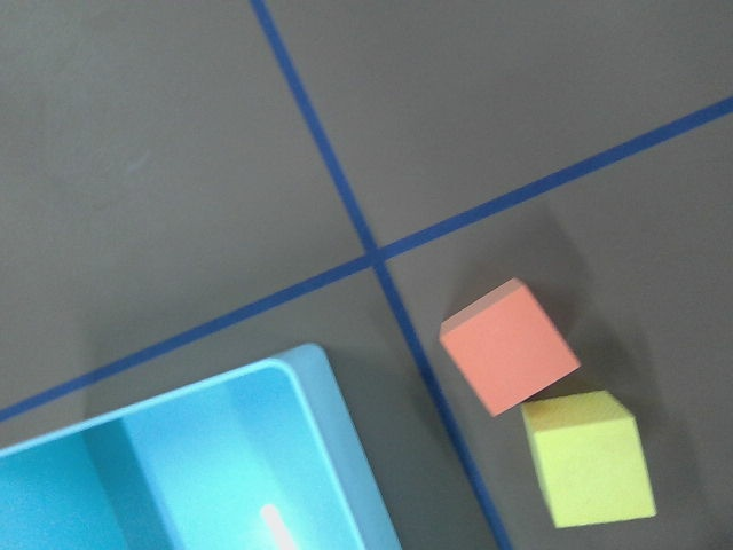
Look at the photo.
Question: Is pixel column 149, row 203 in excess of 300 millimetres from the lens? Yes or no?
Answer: Yes.

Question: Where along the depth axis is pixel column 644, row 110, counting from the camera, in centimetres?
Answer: The distance from the camera to pixel column 644, row 110 is 36.0 centimetres.

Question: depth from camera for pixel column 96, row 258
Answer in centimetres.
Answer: Pixel column 96, row 258 appears at a camera distance of 43.1 centimetres.

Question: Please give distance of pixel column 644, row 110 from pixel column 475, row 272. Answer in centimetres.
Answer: The distance of pixel column 644, row 110 from pixel column 475, row 272 is about 15.7 centimetres.

